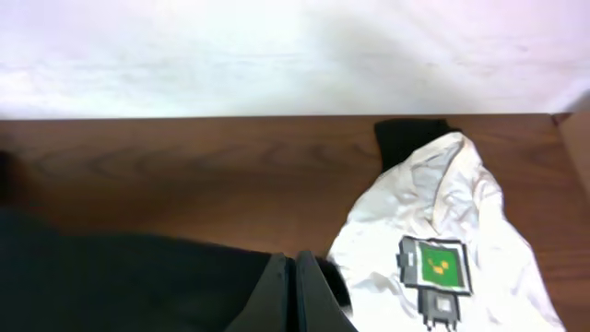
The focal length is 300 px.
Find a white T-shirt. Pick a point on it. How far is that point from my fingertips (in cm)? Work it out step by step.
Where the fingertips would meet: at (291, 274), depth ≈ 9.5 cm
White T-shirt: at (430, 254), depth ≈ 44.4 cm
Forward = object depth − fingertip depth = 44.4 − 9.5 = 34.9 cm
Right of the fingertips ≈ 20.7 cm
Down from the fingertips ≈ 9.9 cm
Straight-line distance = √(forward² + right² + down²) = √(34.9² + 20.7² + 9.9²) = 41.8 cm
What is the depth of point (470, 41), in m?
0.43
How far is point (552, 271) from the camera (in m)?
0.45
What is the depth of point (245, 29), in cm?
41.6
